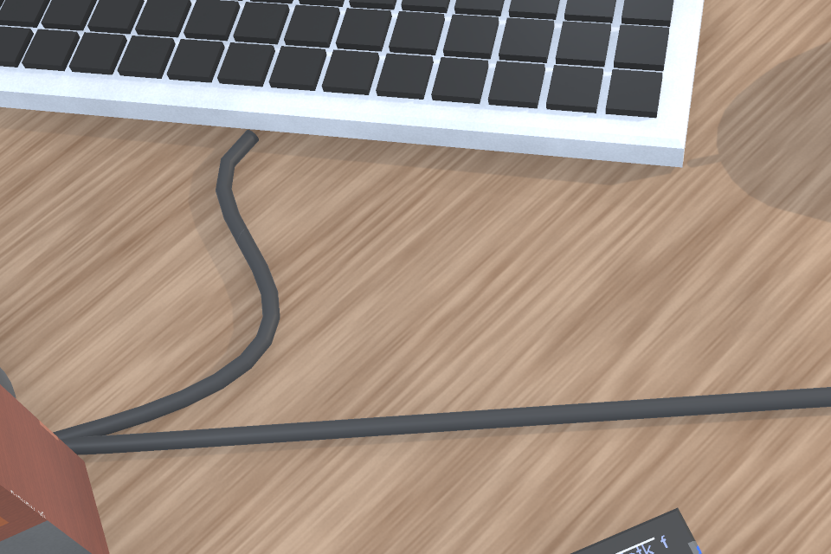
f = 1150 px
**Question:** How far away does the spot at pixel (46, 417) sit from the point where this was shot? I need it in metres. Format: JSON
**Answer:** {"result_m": 0.358}

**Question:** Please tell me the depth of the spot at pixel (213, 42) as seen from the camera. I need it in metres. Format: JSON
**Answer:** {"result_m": 0.404}

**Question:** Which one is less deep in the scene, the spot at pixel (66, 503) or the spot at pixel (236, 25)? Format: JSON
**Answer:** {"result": "spot at pixel (66, 503)"}

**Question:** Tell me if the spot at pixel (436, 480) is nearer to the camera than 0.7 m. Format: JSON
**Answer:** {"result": true}

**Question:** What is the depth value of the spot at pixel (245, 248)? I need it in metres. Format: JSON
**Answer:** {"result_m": 0.372}

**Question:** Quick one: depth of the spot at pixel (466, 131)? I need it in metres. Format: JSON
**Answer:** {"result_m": 0.375}

